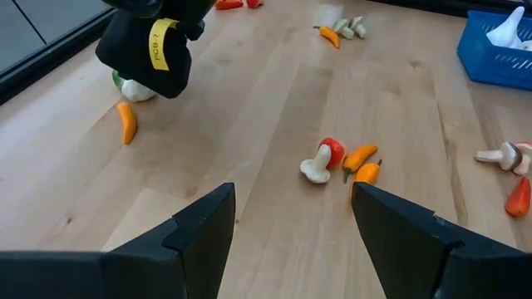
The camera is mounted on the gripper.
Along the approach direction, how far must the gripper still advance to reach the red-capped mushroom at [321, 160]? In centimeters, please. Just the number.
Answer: 13.3
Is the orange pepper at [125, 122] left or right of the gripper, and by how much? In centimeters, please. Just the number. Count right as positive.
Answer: -15.9
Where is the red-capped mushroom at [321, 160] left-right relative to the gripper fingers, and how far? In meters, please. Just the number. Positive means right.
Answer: 0.038
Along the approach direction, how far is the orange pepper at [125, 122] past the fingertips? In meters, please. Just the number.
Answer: 0.177
